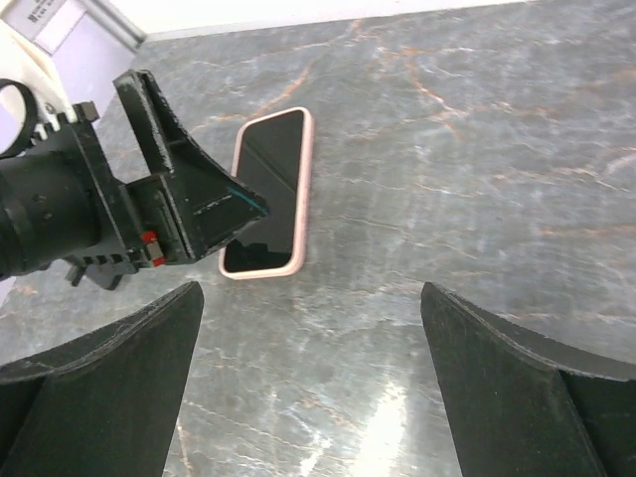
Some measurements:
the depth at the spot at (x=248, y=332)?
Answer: 29.9cm
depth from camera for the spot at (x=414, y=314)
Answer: 24.3cm
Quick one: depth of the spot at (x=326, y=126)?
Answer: 33.4cm
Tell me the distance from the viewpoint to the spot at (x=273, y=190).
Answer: 32.1cm
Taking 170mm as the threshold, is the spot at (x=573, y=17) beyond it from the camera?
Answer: yes
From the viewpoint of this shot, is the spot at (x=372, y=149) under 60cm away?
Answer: yes
